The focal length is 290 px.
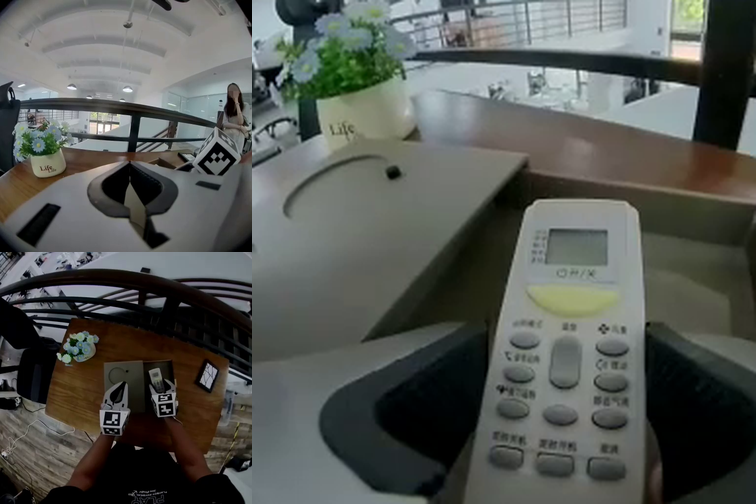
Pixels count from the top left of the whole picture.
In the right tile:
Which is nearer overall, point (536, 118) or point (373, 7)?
point (373, 7)

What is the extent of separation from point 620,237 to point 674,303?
5.9cm

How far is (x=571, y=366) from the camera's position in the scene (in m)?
0.09

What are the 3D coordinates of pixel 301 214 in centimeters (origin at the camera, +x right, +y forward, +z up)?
(-12.8, 17.5, 1.8)

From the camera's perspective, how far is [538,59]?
16.66 inches

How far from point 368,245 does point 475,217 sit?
0.05m

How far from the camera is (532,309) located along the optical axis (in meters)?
0.10

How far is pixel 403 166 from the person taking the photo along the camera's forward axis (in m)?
0.19

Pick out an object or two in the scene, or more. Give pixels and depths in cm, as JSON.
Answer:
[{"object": "open beige container", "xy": [709, 266], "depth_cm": 13.7}, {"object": "white remote control", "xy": [557, 370], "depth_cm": 9.2}]

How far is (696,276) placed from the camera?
0.14m

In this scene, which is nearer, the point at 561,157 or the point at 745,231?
the point at 745,231

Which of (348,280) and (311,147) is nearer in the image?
(348,280)

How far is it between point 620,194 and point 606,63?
0.991 ft

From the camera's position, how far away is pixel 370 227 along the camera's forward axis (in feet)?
0.50

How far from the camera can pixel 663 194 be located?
13.9 cm

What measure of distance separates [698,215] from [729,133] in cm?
23.1

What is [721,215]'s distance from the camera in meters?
0.13

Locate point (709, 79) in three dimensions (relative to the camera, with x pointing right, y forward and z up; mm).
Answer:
(227, 238, 185)
